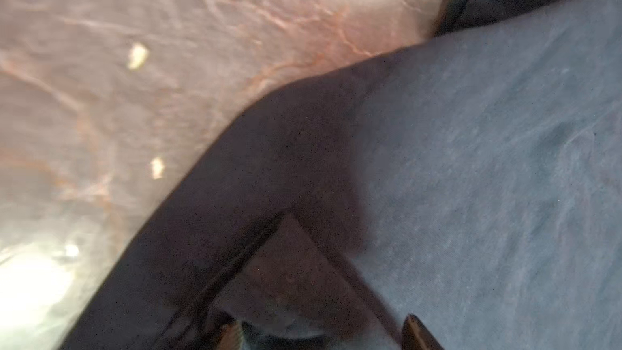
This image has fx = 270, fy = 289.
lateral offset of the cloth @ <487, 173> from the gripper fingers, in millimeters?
right: 77 mm
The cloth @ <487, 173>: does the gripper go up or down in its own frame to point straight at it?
up
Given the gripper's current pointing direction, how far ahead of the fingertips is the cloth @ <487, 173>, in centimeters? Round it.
5 cm
